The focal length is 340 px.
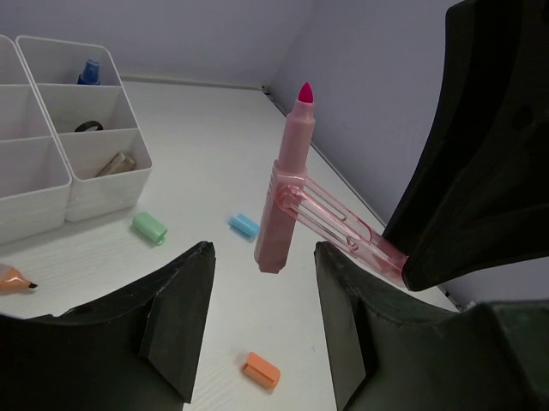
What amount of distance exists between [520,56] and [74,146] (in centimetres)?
38.5

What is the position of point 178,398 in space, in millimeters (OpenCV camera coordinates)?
(-29, 56, 98)

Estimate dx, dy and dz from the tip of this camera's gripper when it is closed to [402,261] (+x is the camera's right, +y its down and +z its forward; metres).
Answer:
(0.062, 0.007, 0.000)

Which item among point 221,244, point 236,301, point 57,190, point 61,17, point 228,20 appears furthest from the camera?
point 228,20

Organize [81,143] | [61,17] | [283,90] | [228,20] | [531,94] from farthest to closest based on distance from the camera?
[283,90] → [228,20] → [61,17] → [81,143] → [531,94]

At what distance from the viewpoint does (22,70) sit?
1.074 feet

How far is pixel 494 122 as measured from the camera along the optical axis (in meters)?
0.12

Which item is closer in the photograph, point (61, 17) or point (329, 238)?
point (329, 238)

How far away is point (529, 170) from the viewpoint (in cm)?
12.5

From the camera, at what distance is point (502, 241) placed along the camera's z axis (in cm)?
13.9

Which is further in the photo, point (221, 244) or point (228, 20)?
point (228, 20)

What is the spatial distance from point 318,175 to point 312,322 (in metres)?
0.36

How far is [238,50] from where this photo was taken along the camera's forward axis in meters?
0.76

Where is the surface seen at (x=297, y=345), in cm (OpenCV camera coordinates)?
(2.6, 17.1, 42.4)

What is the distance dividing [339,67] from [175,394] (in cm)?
81.1

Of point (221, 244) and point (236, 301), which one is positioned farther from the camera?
point (221, 244)

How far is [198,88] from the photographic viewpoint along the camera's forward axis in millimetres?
715

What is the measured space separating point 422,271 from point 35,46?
42.4cm

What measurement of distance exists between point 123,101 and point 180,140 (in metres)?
0.17

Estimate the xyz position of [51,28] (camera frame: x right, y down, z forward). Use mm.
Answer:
(-342, -276, 504)

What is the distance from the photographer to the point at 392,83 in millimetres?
713

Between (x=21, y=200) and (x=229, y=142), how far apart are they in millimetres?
387

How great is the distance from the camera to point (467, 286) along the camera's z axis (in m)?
0.70

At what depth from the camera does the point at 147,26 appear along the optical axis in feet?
1.94

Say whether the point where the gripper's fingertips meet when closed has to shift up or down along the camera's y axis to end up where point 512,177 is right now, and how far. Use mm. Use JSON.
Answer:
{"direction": "up", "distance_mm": 29}

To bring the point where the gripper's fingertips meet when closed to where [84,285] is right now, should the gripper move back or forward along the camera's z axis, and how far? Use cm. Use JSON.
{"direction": "forward", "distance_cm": 19.2}

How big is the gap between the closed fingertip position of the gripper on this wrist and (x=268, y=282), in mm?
329
